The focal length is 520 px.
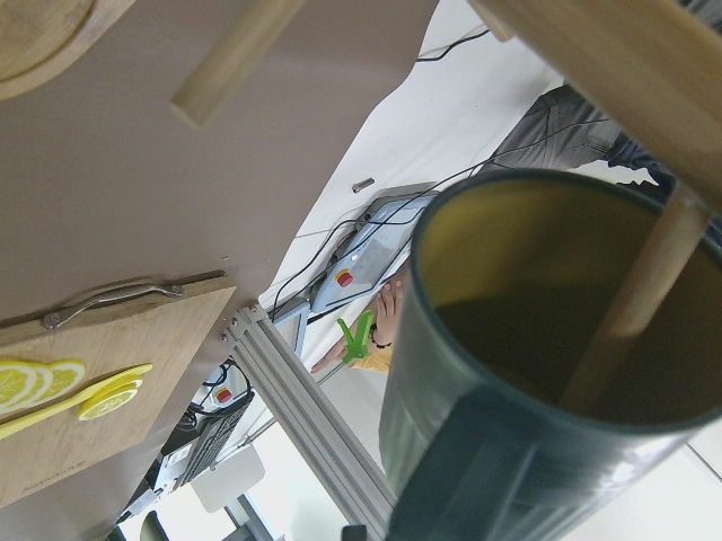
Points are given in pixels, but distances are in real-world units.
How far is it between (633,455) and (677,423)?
11 mm

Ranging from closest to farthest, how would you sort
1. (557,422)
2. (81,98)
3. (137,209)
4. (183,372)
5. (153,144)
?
(557,422) < (81,98) < (153,144) < (137,209) < (183,372)

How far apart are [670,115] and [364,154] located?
0.669m

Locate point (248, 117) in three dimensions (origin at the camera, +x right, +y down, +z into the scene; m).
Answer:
(-0.079, -0.109, 0.368)

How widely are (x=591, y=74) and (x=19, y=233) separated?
0.326 m

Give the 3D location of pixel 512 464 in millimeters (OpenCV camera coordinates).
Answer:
(29, 36, 100)

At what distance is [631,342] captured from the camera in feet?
0.461

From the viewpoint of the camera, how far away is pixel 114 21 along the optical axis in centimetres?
24.6

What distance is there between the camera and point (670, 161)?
0.113 meters

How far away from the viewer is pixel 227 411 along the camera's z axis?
1289mm

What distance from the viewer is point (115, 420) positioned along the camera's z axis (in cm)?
59.5

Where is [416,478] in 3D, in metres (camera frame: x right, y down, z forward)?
(0.011, 0.041, 0.104)

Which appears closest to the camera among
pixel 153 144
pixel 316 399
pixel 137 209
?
pixel 153 144

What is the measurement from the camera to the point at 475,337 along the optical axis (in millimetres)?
192

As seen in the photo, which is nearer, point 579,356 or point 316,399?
point 579,356

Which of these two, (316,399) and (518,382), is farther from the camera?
(316,399)

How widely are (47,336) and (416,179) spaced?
0.705 metres

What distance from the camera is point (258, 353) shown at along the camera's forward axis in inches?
23.55

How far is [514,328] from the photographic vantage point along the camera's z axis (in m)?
0.188

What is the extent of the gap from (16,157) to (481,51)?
64.0 cm

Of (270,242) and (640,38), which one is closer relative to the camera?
(640,38)

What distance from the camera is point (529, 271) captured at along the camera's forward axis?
0.175m

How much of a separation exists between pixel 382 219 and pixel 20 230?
2.157 feet
